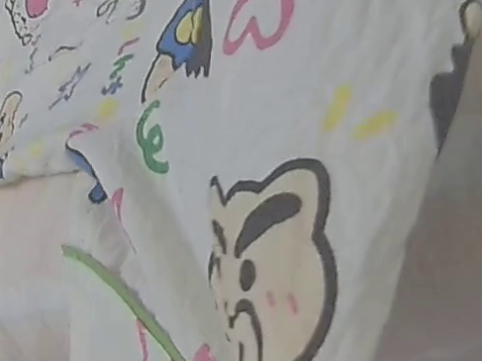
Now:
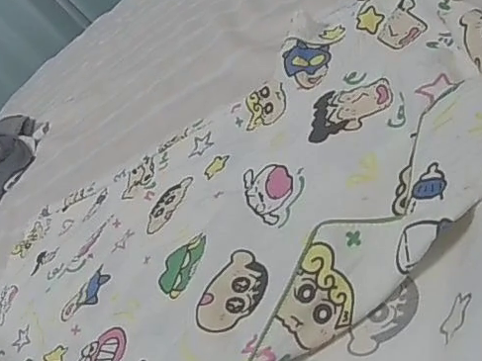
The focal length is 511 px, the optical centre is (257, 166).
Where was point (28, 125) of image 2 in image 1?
out of view
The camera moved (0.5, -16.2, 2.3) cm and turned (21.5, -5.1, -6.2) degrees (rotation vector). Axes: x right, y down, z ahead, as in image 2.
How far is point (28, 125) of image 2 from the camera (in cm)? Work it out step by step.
In image 1: out of view, so can't triangulate
Depth ≈ 92.9 cm
